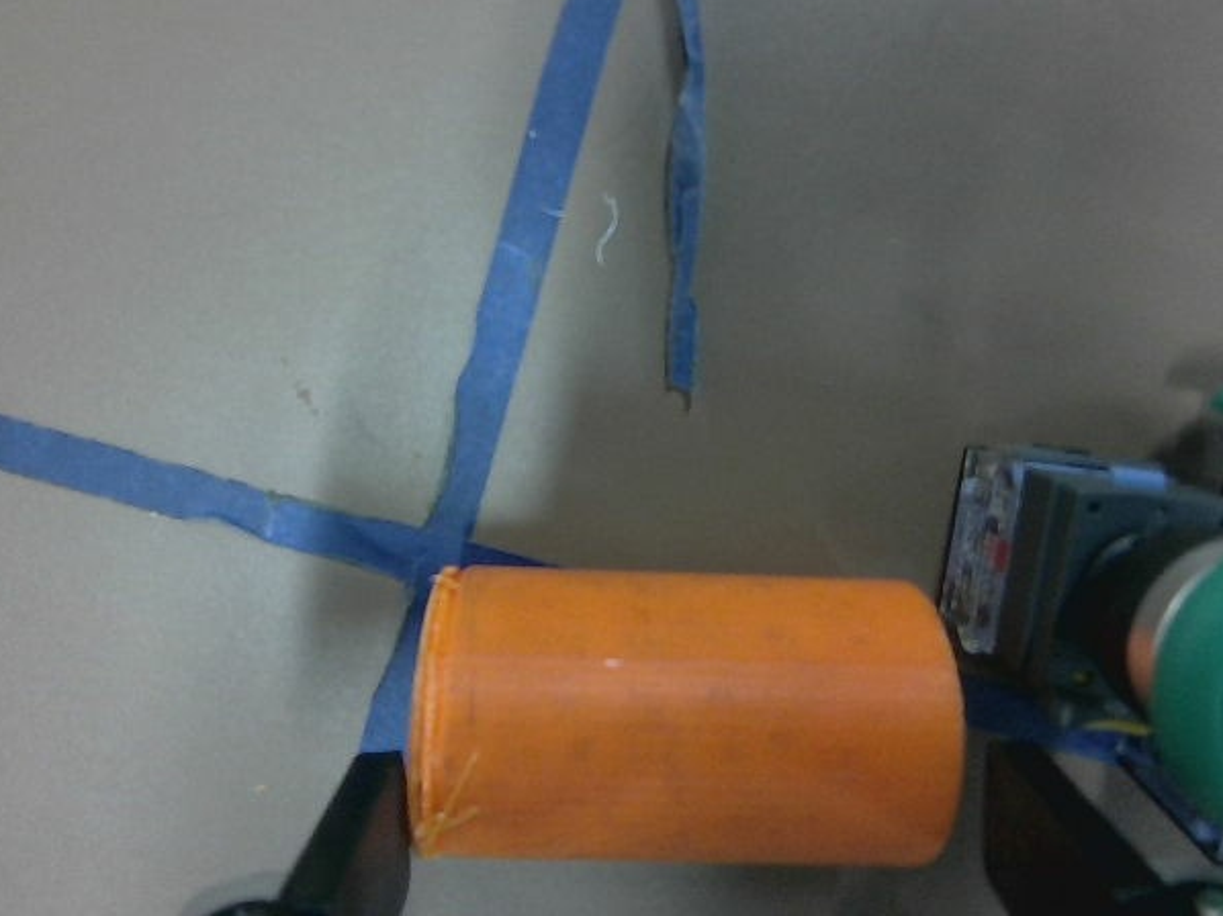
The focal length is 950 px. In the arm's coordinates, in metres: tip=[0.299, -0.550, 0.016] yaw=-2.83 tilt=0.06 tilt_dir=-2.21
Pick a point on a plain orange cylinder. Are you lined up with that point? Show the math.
Plain orange cylinder: pixel (692, 718)
Where the gripper would land: (686, 768)
Offset right in the picture ≈ -0.001 m
Offset up in the picture ≈ 0.017 m
Picture right, in the arm's axes = (cos(yaw), sin(yaw)) = (cos(-2.83), sin(-2.83)) = (-0.952, -0.307)
Picture up, in the arm's axes = (-sin(yaw), cos(yaw)) = (0.307, -0.952)
Move = offset right · picture right + offset up · picture up = -0.001 · (-0.952, -0.307) + 0.017 · (0.307, -0.952) = (0.006, -0.016) m
Target = tip + move = (0.299, -0.550) + (0.006, -0.016) = (0.305, -0.566) m
Distance to move = √(0.006² + (-0.016)²) = 0.017 m
Lined up (within 0.02 m)? 0.017 < 0.02, so yes
